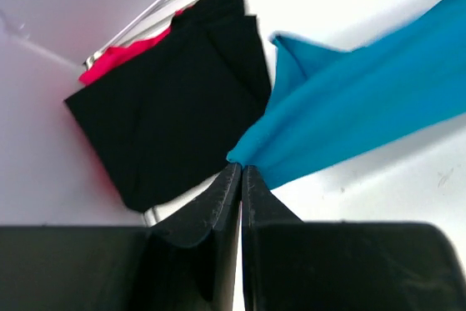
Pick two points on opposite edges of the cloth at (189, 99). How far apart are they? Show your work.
Actual span ~ 29.6 cm
Edge pixels: (102, 161), (262, 48)
Span in pixels = sqrt((262 - 102)**2 + (161 - 48)**2) = 196 px
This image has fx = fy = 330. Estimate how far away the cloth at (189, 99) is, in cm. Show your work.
Distance from the camera = focal length * actual span / span in pixels = 330 * 29.6 / 196 = 49.8 cm
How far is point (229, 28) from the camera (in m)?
0.49
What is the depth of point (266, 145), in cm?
16.2
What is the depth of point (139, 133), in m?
0.48
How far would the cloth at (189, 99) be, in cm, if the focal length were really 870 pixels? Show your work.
Distance from the camera = focal length * actual span / span in pixels = 870 * 29.6 / 196 = 131.4 cm
